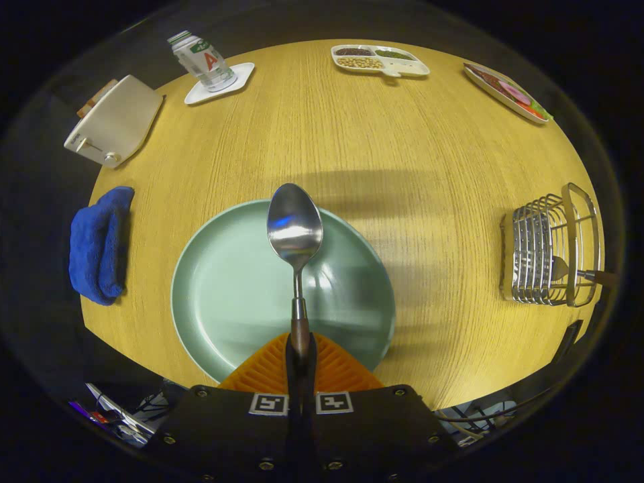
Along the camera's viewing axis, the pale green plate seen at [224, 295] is 18.3 cm out.
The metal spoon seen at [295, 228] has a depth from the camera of 14.4 cm.
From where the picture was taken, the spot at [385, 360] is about 15.9 cm away.
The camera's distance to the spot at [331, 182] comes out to 20.3 cm.
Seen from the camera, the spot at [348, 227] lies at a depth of 16.1 cm.
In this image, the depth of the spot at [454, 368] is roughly 14.5 cm.
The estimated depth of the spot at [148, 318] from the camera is 19.6 cm.
